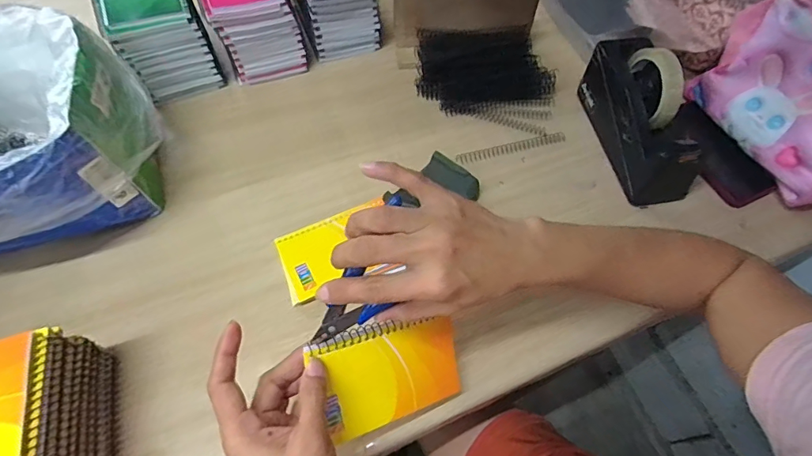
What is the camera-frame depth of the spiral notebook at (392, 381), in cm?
37.7
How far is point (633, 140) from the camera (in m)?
0.519
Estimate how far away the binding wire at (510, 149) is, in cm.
58.1
